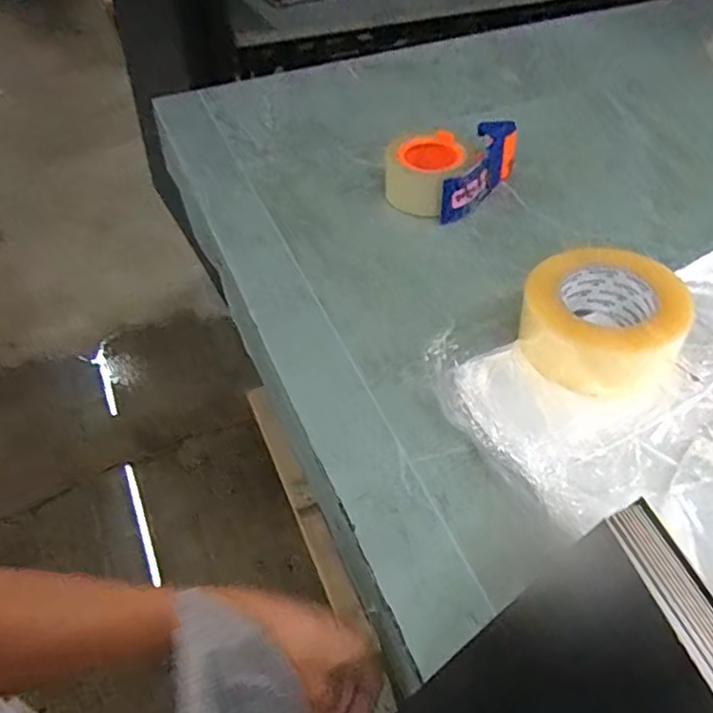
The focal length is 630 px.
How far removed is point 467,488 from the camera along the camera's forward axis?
19.07 inches

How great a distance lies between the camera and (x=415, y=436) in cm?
51.9

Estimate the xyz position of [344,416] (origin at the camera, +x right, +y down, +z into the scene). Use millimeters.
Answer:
(-10, 50, 525)

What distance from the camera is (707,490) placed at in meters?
0.416

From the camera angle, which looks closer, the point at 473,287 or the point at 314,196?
the point at 473,287

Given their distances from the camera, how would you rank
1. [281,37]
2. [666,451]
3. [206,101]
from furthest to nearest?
[281,37] > [206,101] > [666,451]

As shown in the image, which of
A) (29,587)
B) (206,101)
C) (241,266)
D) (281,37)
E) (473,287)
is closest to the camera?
(29,587)

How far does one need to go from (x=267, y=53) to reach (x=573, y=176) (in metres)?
1.064

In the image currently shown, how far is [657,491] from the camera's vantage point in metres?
0.435

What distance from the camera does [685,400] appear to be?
494mm

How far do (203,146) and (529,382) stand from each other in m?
0.577

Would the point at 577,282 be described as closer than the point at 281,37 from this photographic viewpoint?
Yes

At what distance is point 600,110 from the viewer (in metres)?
0.837

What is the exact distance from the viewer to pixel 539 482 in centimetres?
45.2

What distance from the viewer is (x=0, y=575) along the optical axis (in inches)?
15.21

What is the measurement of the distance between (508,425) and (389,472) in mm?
100

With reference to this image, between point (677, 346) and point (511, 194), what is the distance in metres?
0.340

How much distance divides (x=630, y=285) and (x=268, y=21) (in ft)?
4.182

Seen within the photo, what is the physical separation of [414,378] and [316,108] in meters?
0.604

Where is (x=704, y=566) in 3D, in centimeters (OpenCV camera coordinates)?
(22.9, 13.8, 39.8)

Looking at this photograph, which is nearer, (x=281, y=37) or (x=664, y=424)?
(x=664, y=424)

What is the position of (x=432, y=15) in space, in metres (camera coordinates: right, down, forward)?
(0.190, -0.841, 1.582)

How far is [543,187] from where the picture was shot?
2.500 ft
